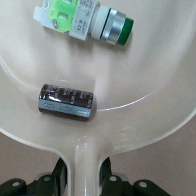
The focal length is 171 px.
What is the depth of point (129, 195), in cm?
10.8
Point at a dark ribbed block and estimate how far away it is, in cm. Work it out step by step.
Pixel: (66, 102)
Edge pixels: (39, 97), (91, 107)
Apparent size = √((91 - 39)² + (107 - 97)²) = 53 px
Physical size ≈ 5.4 cm
Depth = focal length × physical size / apparent size = 171 × 5.4 / 53 = 17.4 cm
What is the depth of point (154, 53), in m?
0.177
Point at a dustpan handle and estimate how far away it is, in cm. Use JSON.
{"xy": [83, 172], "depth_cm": 13.4}
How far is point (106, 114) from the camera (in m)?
0.194
